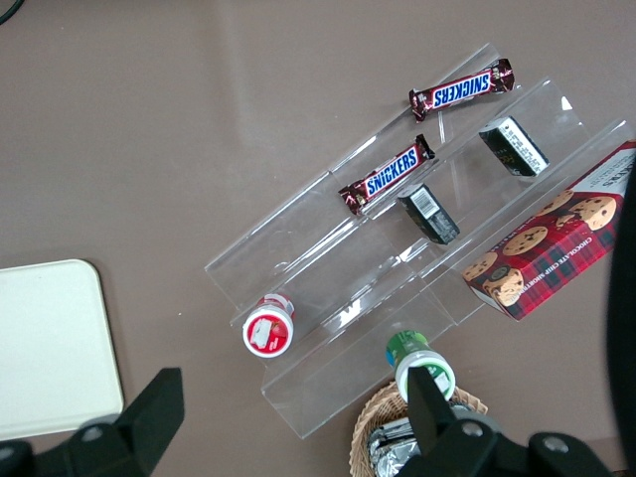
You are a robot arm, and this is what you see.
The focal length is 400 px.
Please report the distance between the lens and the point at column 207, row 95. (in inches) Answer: about 22 in
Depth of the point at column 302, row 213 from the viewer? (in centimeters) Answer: about 58 cm
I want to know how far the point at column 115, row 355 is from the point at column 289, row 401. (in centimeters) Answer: about 29 cm
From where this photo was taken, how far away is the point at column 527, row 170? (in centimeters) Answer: about 43 cm
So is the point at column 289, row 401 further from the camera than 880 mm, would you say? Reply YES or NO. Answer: NO
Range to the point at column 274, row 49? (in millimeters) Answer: about 562 mm
